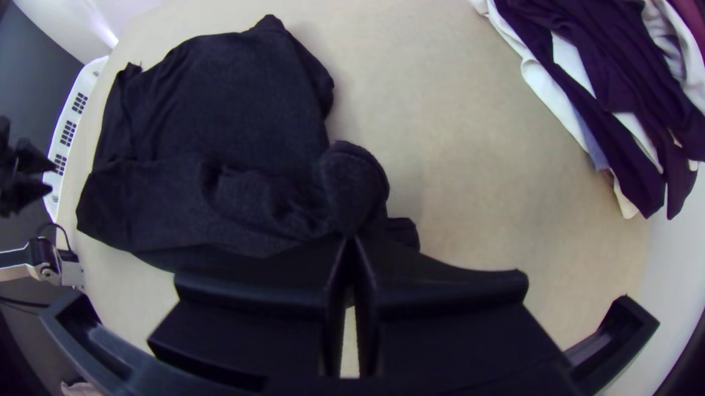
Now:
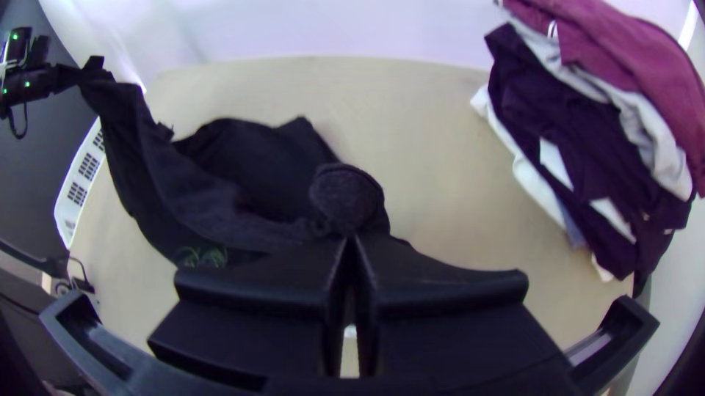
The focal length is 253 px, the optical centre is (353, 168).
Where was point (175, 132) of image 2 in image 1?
[143, 67]
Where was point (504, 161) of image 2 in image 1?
[510, 64]
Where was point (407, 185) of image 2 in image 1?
[397, 79]
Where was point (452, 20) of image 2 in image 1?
out of view
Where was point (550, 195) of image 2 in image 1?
[565, 102]
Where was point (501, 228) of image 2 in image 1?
[514, 134]
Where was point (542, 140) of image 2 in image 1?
[554, 36]
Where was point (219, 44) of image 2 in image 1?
out of view
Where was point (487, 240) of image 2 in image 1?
[498, 147]
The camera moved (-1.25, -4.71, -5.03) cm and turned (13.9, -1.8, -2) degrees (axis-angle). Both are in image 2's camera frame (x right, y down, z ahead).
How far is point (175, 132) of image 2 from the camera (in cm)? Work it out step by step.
Match in image 1: (143, 67)
Lens distortion: too large to triangulate
Estimated depth ~ 43.4 cm
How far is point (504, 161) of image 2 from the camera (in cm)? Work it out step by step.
Match in image 1: (510, 64)
Lens distortion: too large to triangulate
Estimated depth ~ 29.1 cm
